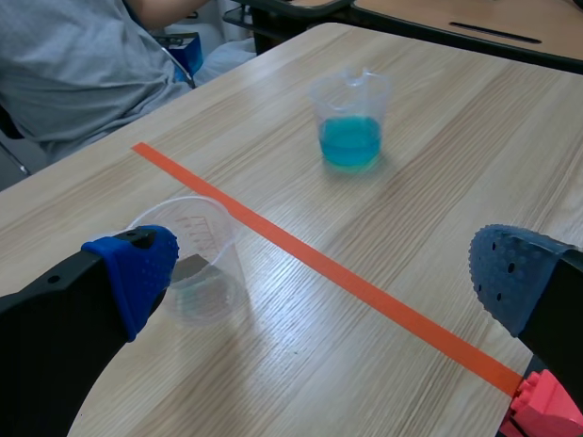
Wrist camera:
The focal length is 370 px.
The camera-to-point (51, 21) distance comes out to 70.9 cm.
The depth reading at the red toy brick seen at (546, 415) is 23.0 cm.
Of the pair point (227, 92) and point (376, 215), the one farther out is point (227, 92).
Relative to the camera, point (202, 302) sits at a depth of 28.8 cm.
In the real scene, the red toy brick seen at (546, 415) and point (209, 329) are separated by 25.5 cm, point to point.
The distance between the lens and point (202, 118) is 57.8 cm.
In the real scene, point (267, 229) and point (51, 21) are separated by 65.7 cm, point to point.
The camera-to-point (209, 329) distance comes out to 32.4 cm.
